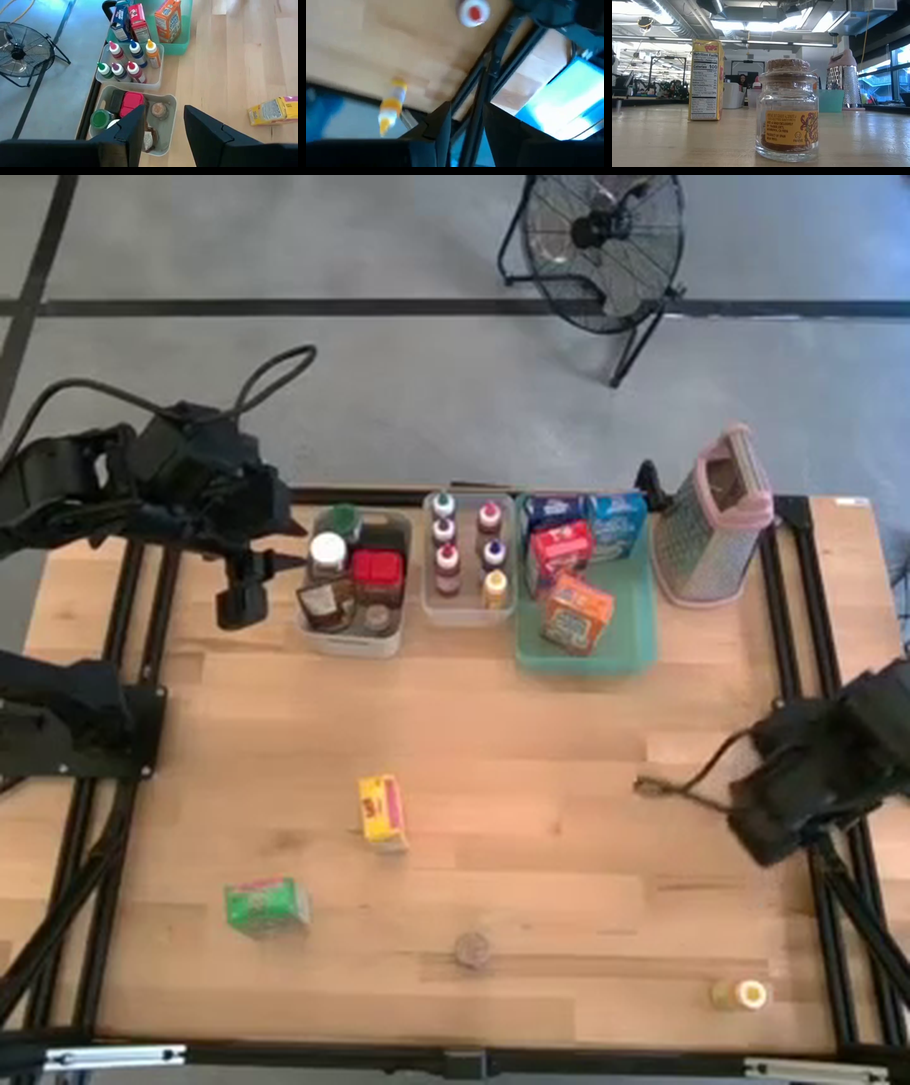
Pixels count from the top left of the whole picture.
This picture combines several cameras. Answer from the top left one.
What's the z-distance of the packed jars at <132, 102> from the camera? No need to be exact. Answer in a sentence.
The depth of the packed jars at <132, 102> is 36 cm.
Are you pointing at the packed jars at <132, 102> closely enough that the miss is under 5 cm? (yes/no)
no
